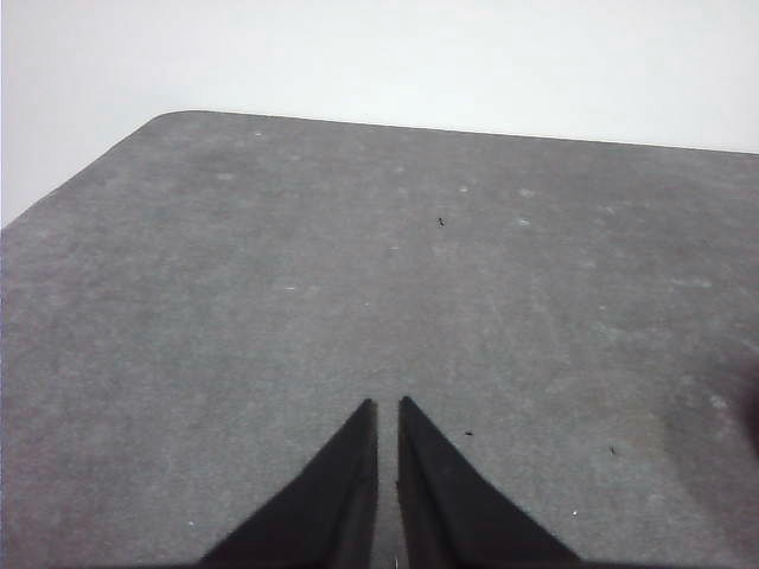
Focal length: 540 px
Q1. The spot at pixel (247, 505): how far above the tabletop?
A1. 0mm

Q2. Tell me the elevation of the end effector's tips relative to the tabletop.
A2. 121mm

